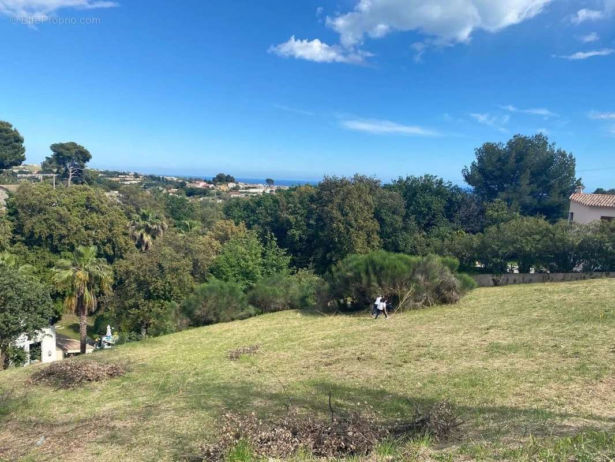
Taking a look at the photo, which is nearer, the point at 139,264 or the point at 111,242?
the point at 139,264

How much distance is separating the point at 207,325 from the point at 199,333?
7.45 ft

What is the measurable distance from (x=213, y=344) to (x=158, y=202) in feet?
107

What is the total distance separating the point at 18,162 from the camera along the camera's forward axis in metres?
51.0

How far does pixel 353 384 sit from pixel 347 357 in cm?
224

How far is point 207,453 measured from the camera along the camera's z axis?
466cm

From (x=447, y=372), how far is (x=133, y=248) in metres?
26.7

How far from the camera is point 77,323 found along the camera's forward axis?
28141 millimetres

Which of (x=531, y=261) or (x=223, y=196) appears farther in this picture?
(x=223, y=196)

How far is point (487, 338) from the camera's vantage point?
10.8 m

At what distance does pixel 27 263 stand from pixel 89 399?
2147cm

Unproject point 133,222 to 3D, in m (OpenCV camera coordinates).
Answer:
(-13.89, -0.67, 33.44)

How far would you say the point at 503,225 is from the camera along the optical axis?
2291 centimetres

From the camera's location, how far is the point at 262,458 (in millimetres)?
4379

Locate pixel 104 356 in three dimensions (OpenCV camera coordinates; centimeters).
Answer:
(-603, 372, 1241)

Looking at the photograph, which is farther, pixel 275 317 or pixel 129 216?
pixel 129 216

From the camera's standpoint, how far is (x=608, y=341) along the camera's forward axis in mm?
9070

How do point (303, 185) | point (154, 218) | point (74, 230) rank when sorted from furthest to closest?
point (303, 185), point (154, 218), point (74, 230)

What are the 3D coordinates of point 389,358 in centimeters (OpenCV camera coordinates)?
(192, 300, 986)

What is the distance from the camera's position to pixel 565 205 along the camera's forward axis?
35.6 m

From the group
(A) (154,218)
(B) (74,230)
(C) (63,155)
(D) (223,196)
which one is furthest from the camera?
(D) (223,196)

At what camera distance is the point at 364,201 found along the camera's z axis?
95.7ft

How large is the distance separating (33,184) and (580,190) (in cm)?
3897
